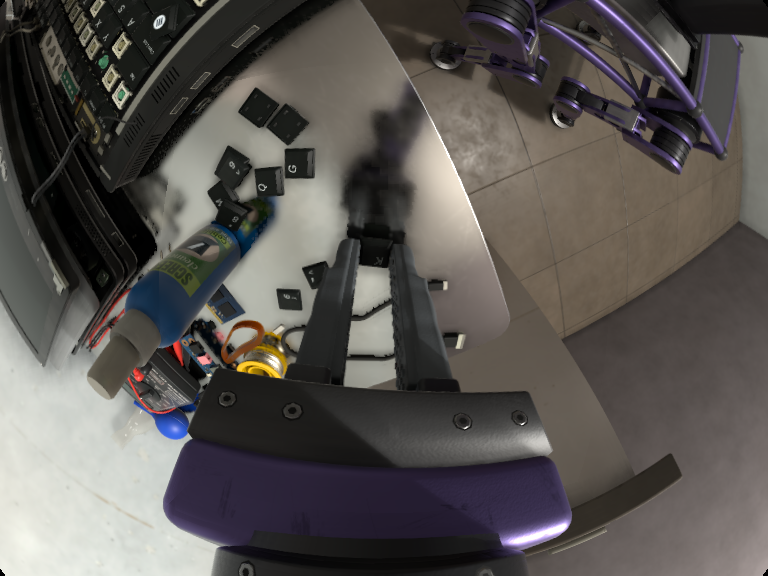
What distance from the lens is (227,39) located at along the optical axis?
0.287 feet

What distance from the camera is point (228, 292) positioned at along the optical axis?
193 mm

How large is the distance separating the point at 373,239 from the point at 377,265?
0.052 ft

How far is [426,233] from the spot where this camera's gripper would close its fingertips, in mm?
35

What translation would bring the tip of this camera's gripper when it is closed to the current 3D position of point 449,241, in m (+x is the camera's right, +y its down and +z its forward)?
(0.047, -0.010, 0.009)

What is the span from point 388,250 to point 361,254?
16 millimetres

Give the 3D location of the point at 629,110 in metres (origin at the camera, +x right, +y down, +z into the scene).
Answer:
(0.484, -0.350, 0.338)

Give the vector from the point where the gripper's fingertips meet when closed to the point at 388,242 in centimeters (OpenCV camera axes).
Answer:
(0.8, -0.6, -0.6)

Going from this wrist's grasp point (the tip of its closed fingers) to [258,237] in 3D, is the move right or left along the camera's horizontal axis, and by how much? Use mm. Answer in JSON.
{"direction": "left", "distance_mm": 76}

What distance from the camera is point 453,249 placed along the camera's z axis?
17.9 centimetres

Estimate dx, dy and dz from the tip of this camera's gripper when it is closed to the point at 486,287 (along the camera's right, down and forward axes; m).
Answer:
(0.078, 0.019, 0.028)

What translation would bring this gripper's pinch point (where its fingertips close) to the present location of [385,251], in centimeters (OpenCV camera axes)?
(0.6, -0.1, -0.4)

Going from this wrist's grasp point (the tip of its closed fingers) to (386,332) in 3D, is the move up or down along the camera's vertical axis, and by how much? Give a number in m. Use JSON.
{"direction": "down", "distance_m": 0.053}

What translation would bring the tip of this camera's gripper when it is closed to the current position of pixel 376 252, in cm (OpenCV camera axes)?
(0.1, -0.1, -0.4)

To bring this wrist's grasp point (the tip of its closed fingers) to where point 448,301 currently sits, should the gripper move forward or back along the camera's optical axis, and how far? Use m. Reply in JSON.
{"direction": "forward", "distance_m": 0.034}

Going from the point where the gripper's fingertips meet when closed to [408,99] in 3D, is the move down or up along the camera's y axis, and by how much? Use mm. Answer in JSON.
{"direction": "up", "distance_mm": 81}

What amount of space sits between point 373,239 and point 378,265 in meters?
0.016

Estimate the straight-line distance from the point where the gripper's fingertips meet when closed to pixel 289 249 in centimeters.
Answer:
5.7

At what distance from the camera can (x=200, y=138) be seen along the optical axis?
0.440 feet

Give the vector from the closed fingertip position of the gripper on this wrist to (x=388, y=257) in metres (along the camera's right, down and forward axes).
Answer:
(0.008, 0.002, -0.001)
